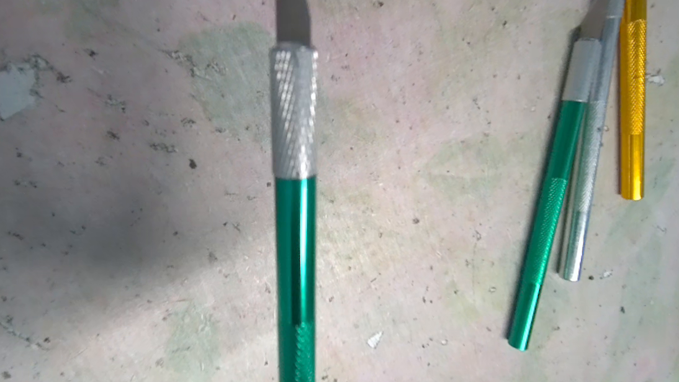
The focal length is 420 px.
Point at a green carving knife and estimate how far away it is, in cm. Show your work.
Position in the image: (586, 49)
Opposite edges: (513, 346), (589, 39)
Apparent size = √((589 − 513)² + (346 − 39)²) = 316 px
Actual size ≈ 11.2 cm
Distance from the camera = focal length × actual size / apparent size = 420 × 11.2 / 316 = 14.9 cm
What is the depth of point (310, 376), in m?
0.08
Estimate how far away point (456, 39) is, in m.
0.14
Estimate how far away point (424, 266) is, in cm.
15.3
